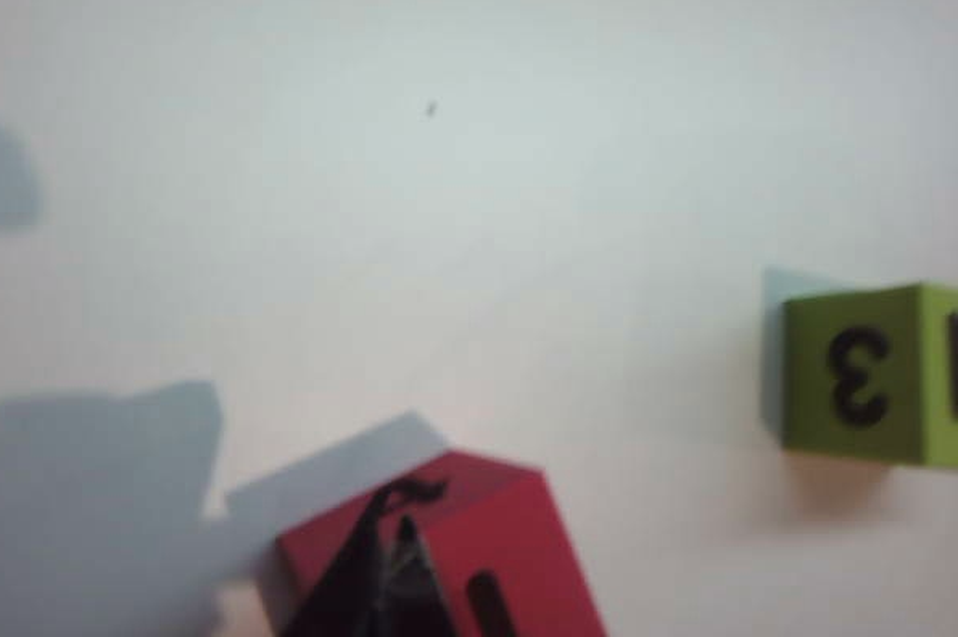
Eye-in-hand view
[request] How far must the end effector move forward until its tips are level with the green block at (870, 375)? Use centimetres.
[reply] 10.5 centimetres
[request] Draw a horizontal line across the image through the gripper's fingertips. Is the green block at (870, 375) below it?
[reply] no
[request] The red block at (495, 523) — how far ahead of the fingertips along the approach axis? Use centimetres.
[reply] 3.4 centimetres
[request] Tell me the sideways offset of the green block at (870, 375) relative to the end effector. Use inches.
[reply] right 5.0 inches
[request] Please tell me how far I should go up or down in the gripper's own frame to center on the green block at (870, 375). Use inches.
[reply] down 2.1 inches
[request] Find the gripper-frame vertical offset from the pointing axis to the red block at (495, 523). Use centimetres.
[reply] down 3.6 centimetres
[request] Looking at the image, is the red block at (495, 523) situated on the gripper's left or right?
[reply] right
